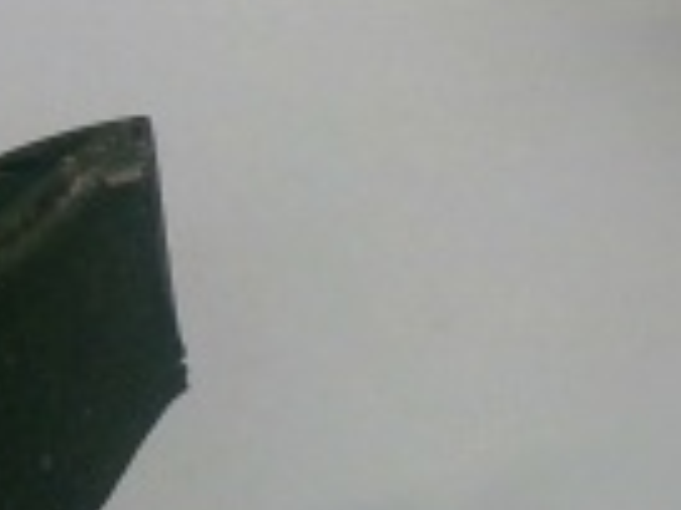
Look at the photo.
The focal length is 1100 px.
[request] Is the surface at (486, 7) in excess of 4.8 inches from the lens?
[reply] yes
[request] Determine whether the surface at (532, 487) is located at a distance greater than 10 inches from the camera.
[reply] no
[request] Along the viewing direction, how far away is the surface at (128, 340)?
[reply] Maybe 3.6 inches.
